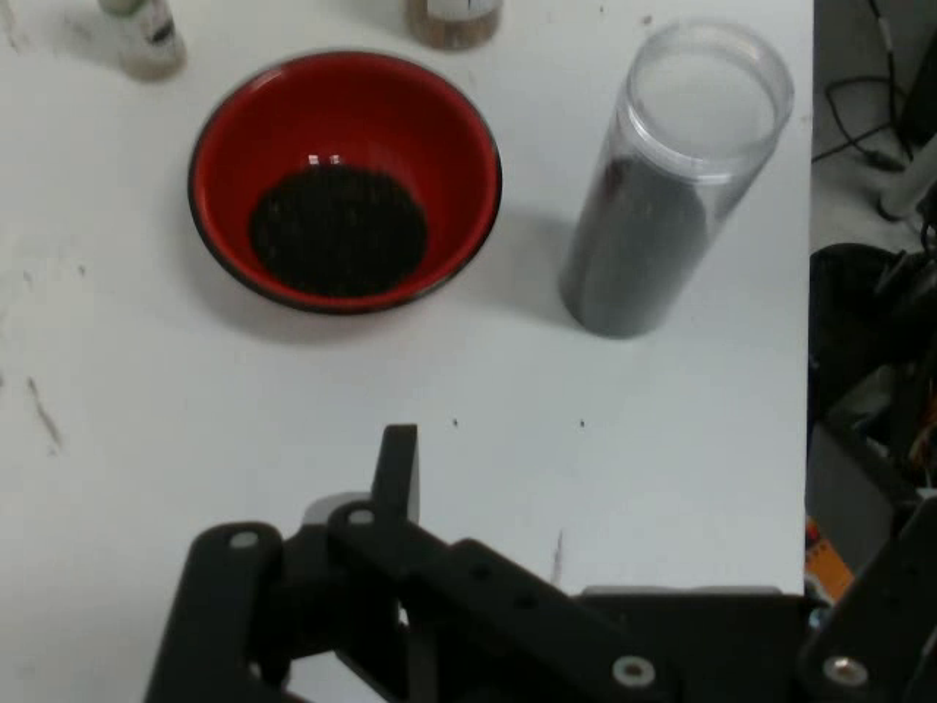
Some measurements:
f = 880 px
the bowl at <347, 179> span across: 155 mm
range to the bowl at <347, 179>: 503 mm
